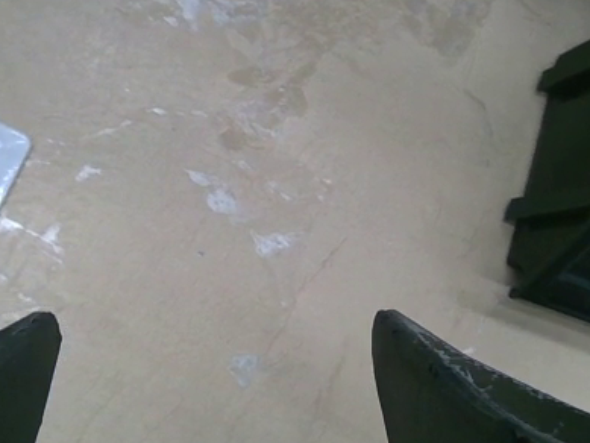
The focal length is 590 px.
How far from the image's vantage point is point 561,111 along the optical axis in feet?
1.238

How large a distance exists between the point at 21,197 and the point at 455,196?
9.89 inches

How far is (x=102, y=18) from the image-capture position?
316 mm

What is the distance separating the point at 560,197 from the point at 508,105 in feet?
0.273

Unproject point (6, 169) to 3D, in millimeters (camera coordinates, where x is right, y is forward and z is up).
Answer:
(-148, 291, 27)

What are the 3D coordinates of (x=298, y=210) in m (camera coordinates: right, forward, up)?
(0.001, 0.339, 0.006)

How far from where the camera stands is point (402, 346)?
4.83 inches

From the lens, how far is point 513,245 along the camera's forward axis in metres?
0.374

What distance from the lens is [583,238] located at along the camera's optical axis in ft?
1.022

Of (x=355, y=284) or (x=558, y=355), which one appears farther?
(x=558, y=355)

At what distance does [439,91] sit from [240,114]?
0.129m

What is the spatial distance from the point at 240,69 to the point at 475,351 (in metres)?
0.218

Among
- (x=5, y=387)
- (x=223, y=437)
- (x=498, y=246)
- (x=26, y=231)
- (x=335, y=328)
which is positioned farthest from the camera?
(x=498, y=246)

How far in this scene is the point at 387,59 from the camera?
36.7 centimetres

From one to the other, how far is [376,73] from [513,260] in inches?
5.55

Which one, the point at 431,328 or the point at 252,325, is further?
the point at 431,328

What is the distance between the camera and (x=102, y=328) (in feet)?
0.981

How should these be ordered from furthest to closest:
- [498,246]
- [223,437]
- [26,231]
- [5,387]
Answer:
1. [498,246]
2. [223,437]
3. [26,231]
4. [5,387]

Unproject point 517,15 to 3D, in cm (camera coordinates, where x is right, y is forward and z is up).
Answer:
(14.6, 40.0, 13.5)

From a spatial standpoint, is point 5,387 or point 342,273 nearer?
point 5,387

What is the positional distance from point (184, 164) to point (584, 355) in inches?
10.96

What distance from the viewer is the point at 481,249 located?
0.373m

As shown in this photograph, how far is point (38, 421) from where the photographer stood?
0.129 meters
